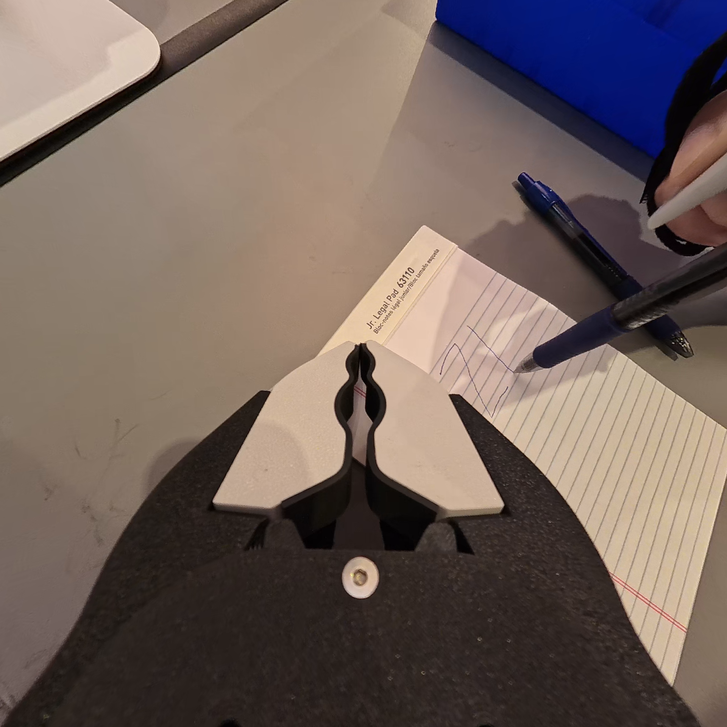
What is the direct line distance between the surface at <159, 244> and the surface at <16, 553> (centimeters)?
14.1 centimeters
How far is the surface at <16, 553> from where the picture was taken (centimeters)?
11.5 centimeters
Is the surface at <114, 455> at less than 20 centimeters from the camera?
Yes
